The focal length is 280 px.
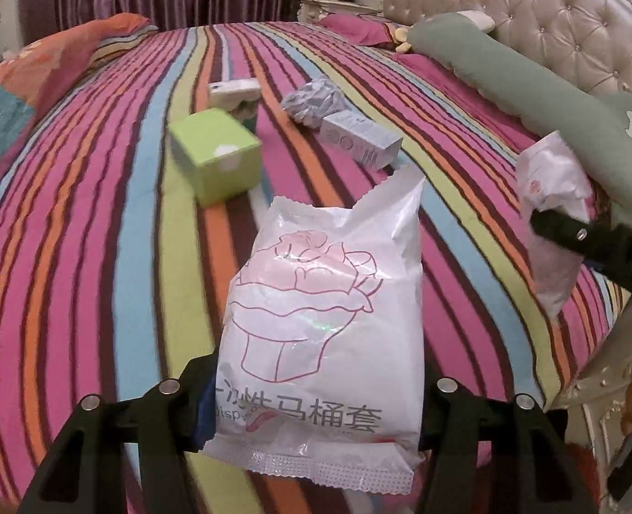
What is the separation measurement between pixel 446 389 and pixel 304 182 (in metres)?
0.22

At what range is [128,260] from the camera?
18.2 cm

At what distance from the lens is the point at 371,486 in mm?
61

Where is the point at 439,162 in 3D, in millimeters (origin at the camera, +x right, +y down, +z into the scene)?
(158, -121, 323)

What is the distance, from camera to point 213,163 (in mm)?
193

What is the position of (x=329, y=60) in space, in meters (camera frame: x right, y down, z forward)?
(0.036, -0.470, 0.556)

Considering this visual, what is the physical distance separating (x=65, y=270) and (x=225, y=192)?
15.8 cm

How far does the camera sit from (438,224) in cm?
25.2

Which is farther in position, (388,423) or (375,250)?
(375,250)

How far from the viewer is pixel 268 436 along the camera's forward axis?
76 mm

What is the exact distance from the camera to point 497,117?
0.46 meters

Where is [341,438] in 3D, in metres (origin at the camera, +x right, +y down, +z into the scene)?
(0.008, 0.054, 0.071)

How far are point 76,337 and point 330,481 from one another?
0.617 feet

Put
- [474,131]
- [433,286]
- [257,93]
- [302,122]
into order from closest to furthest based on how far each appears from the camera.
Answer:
[433,286] < [257,93] < [302,122] < [474,131]

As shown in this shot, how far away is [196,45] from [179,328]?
2.758ft

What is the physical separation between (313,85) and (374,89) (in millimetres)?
240

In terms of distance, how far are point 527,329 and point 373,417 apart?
0.22 meters

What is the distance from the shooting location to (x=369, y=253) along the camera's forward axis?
0.306 ft

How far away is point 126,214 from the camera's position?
0.680ft

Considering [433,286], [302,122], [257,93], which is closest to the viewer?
[433,286]

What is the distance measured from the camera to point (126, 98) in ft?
1.14

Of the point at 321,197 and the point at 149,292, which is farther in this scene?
the point at 321,197

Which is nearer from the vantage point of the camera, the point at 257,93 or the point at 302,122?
the point at 257,93
